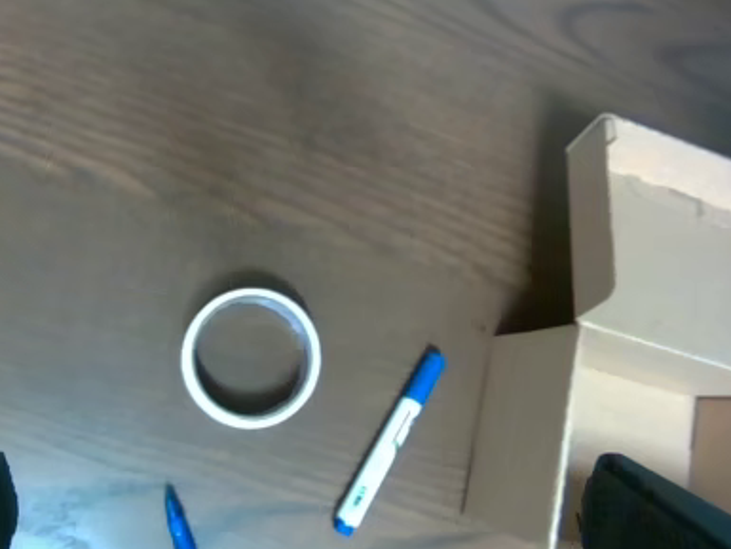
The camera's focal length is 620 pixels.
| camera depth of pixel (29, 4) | 16 in |
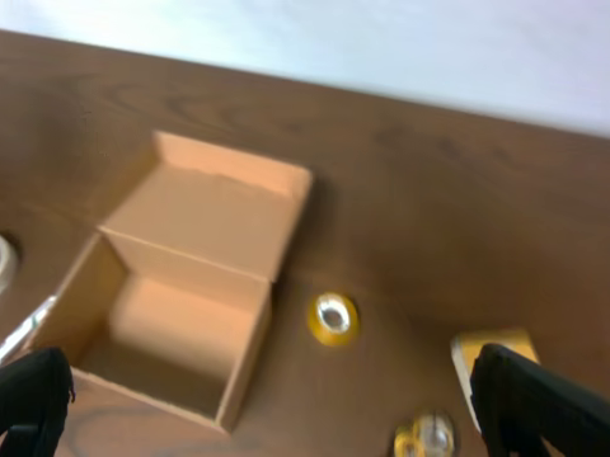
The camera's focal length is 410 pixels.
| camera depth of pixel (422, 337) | 19 in |
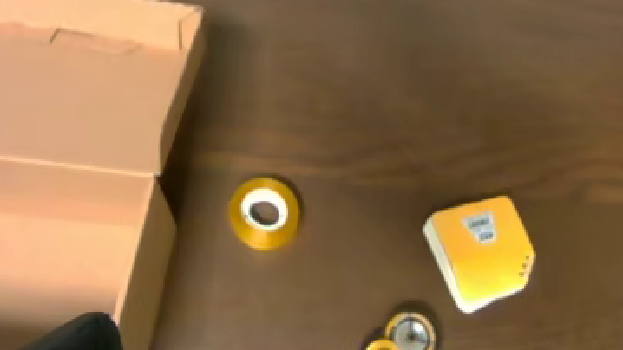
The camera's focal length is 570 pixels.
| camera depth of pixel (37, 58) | 17 in |
